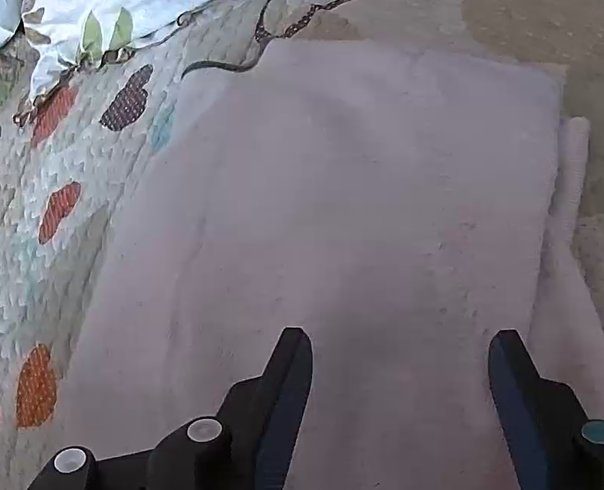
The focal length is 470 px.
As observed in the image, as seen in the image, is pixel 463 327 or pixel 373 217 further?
pixel 373 217

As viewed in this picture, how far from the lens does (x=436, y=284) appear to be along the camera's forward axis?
0.141m

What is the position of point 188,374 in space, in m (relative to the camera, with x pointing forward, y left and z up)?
(0.155, 0.040, -0.044)

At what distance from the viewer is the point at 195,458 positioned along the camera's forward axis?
76mm

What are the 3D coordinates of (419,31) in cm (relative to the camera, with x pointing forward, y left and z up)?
(25.6, -6.7, 12.9)

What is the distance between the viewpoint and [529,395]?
0.276 feet

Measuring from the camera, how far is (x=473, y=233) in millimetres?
145

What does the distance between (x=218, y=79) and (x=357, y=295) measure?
0.173 m

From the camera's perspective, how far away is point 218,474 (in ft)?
0.250

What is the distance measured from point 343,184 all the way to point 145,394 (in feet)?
0.352

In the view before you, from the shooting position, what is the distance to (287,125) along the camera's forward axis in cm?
20.9

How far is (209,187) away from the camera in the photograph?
0.206m

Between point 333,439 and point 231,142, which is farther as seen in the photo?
point 231,142

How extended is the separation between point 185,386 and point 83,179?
0.293 metres

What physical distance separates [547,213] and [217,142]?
0.152 m

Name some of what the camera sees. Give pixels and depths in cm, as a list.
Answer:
- pale pink folded cloth [361,210]: 16.6 cm

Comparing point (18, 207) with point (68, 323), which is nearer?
point (68, 323)

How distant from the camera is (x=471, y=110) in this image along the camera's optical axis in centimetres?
17.5
